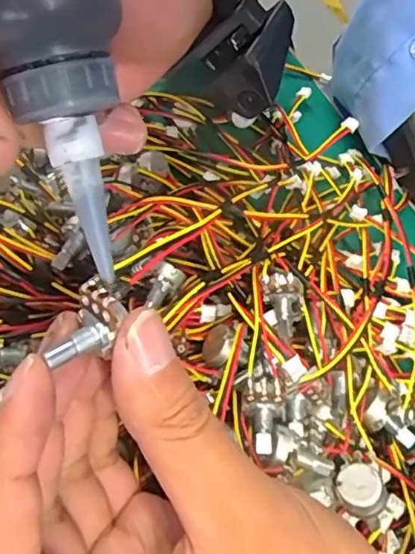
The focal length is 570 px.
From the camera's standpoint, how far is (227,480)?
0.16 m

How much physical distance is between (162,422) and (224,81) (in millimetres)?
165

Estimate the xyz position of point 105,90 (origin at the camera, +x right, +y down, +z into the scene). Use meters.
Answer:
(-0.026, -0.048, 0.141)

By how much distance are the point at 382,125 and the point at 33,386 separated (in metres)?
0.22

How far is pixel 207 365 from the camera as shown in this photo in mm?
239

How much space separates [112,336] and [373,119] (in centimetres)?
19.5

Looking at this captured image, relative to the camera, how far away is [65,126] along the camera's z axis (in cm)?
14.3

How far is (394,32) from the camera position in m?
0.25

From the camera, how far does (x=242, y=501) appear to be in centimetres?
16.0

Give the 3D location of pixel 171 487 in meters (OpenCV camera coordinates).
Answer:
(-0.010, 0.051, 0.160)

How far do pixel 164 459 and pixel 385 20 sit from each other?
21.1 cm

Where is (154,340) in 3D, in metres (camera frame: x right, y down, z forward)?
(-0.015, 0.015, 0.160)

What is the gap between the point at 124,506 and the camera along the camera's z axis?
0.20 m

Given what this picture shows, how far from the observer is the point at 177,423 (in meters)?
0.16

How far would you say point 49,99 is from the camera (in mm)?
135

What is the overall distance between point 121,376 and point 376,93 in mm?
200

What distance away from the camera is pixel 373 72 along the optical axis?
0.27m
